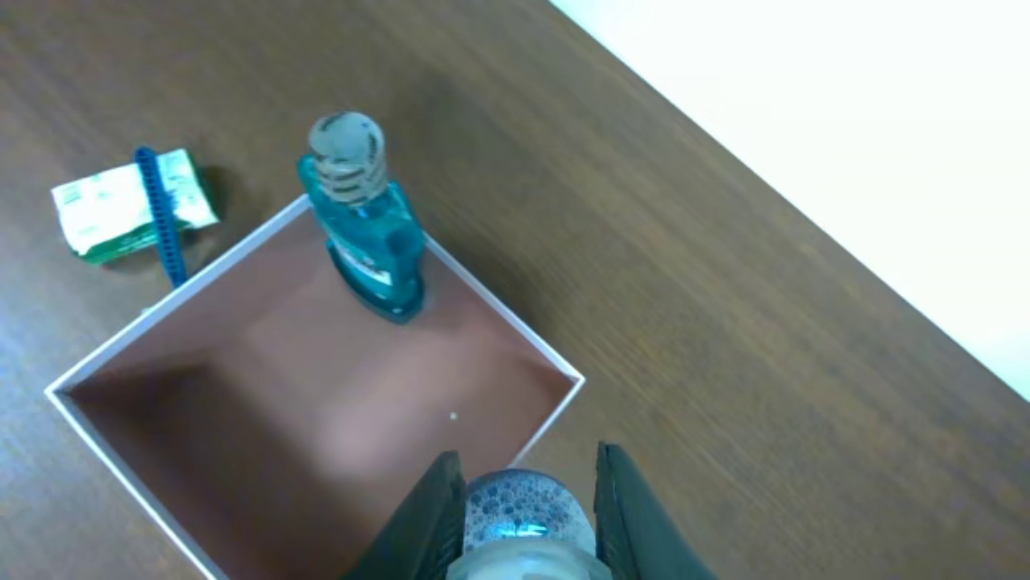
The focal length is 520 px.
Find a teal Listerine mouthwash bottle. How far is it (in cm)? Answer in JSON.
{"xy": [362, 208], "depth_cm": 25.1}
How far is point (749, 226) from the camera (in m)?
0.47
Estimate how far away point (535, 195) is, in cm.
44.0
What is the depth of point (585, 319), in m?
0.41
